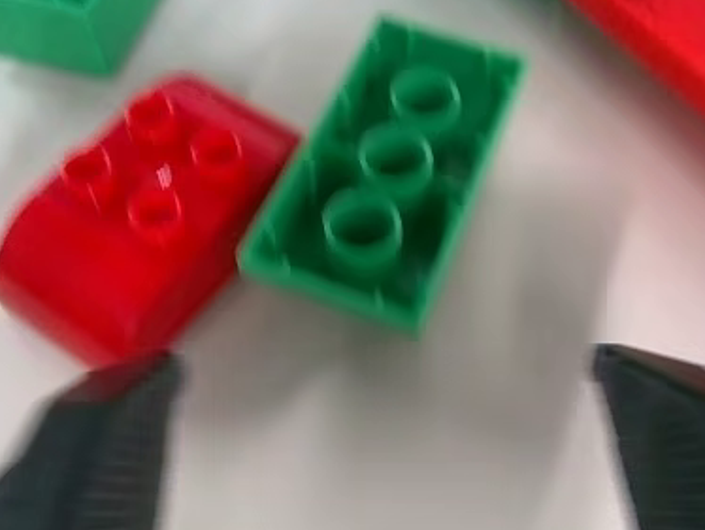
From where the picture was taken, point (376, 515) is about 5.0 inches away.
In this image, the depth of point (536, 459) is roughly 5.1 inches.
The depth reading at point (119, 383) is 3.4 inches.
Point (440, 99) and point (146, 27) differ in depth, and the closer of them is point (440, 99).
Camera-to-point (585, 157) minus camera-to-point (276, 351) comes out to 0.9 inches.
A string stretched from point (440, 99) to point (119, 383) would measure 3.2 inches.
